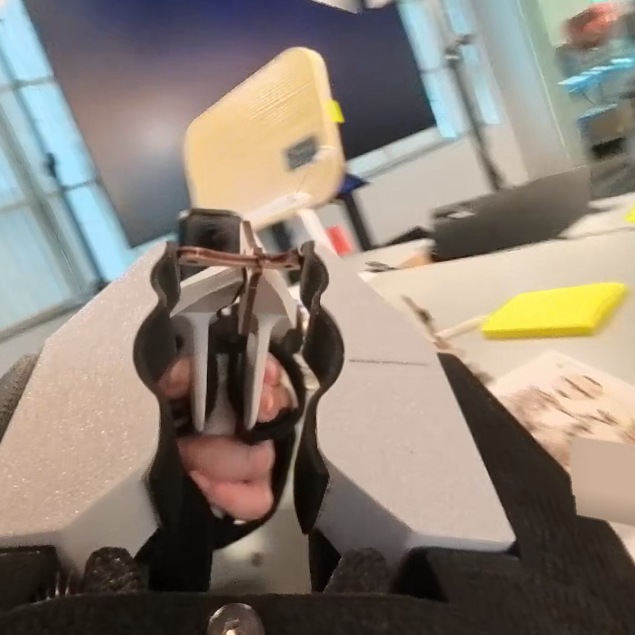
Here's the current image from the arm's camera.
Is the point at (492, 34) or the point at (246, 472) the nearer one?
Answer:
point at (246, 472)
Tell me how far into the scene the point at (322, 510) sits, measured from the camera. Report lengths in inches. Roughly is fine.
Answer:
3
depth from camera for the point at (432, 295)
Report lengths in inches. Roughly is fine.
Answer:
24
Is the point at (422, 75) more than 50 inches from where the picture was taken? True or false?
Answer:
True.
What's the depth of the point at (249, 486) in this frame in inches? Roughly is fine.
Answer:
9
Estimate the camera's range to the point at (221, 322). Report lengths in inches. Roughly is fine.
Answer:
8
